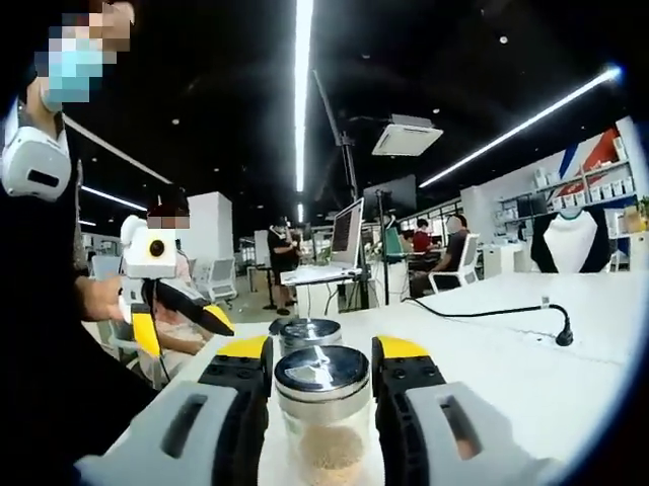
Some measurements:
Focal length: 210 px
Query: What's the length of the vector from the spot at pixel (203, 252) to the spot at pixel (408, 78)?
[1] 28ft
[2] 17ft
Result: [2] 17ft
Query: The spot at pixel (282, 344) or the spot at pixel (400, 362): which one is nearer the camera?
[1] the spot at pixel (400, 362)
[2] the spot at pixel (282, 344)
Result: [1] the spot at pixel (400, 362)
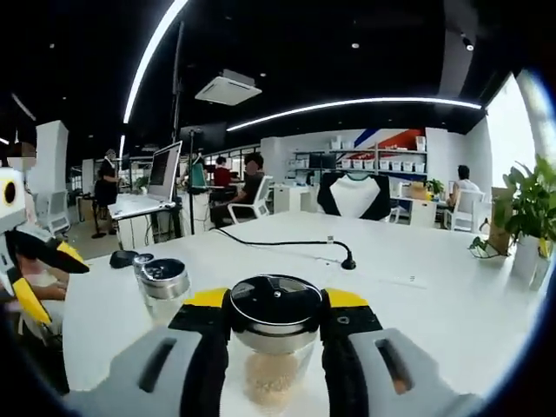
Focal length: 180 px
Query: What's the length of the vector from the spot at pixel (202, 217) to the spot at pixel (223, 223), in feet? Roughly is fine.
Result: 1ft
Query: The spot at pixel (419, 244) or the spot at pixel (223, 223): which one is nearer the camera?
[1] the spot at pixel (223, 223)
[2] the spot at pixel (419, 244)
Result: [2] the spot at pixel (419, 244)
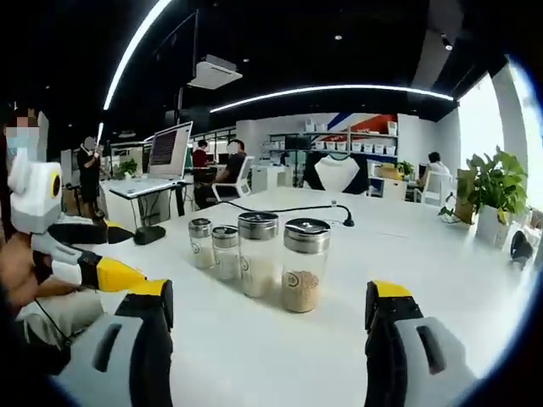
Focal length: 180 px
Query: What's the length of the vector from the spot at pixel (296, 170) to the spot at pixel (223, 257)?
[1] 18ft
[2] 26ft
[3] 13ft
Result: [3] 13ft
Query: The spot at pixel (390, 128) or the spot at pixel (174, 144): which one is nearer the camera?
[1] the spot at pixel (174, 144)
[2] the spot at pixel (390, 128)
Result: [1] the spot at pixel (174, 144)
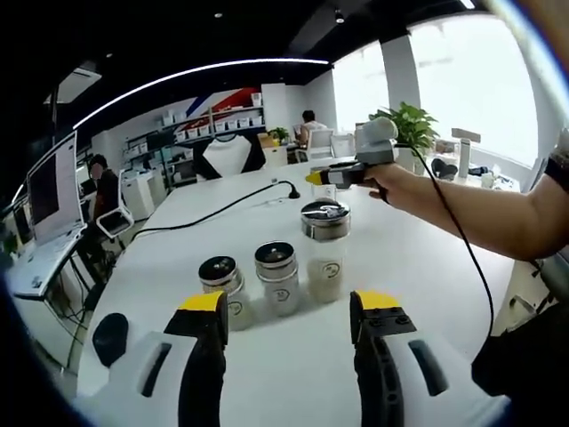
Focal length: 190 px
Query: What's the length of the vector from the spot at pixel (299, 54) to the spot at pixel (222, 96)?
[1] 8ft
[2] 5ft
[3] 13ft
Result: [1] 8ft
Query: The spot at pixel (299, 54) or the spot at pixel (388, 280): which one is nearer the camera?
[1] the spot at pixel (388, 280)
[2] the spot at pixel (299, 54)
Result: [1] the spot at pixel (388, 280)
